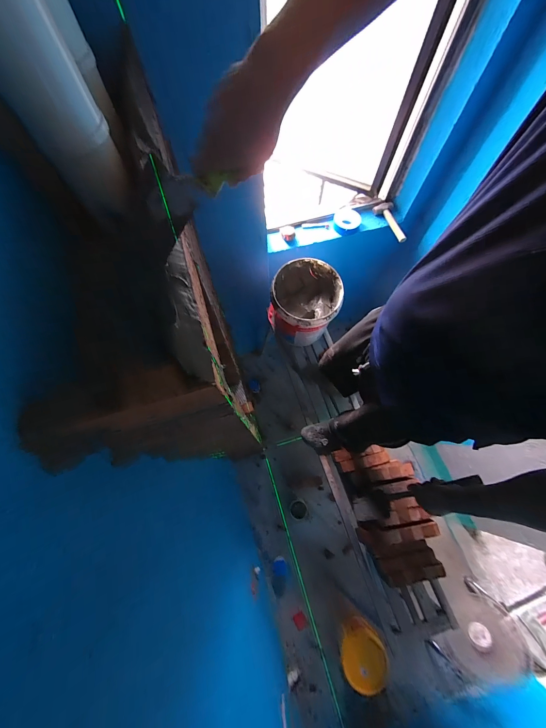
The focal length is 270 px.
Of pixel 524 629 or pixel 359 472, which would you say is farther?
pixel 524 629

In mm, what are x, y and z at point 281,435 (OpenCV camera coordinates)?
(58, 520, 1969)

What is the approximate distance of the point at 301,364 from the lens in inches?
56.73

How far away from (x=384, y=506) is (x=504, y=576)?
158.1 cm

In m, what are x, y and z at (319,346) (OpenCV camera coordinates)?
(0.246, -0.094, 1.443)

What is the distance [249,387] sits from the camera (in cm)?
215.9

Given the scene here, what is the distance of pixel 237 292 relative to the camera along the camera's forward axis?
1402 mm

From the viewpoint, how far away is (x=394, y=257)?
1436 millimetres

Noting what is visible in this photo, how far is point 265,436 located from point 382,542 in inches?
42.01

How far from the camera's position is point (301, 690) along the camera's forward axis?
1484mm

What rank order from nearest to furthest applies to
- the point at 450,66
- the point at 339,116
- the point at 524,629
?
the point at 450,66, the point at 339,116, the point at 524,629

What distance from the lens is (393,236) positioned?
1.387 metres

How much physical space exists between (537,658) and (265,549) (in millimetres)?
1472

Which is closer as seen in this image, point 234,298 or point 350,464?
point 350,464

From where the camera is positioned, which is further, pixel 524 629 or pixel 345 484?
pixel 524 629

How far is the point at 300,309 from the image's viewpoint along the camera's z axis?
130.1cm

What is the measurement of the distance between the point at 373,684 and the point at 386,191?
94.03 inches

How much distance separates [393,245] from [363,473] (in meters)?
1.117

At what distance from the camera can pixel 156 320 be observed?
587 millimetres

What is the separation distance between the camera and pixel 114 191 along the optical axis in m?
0.489

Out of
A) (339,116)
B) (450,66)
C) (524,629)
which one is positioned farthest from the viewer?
(524,629)

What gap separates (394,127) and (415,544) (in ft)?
5.617

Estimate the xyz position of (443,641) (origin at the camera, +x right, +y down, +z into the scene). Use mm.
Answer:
(898, 1458, 1423)
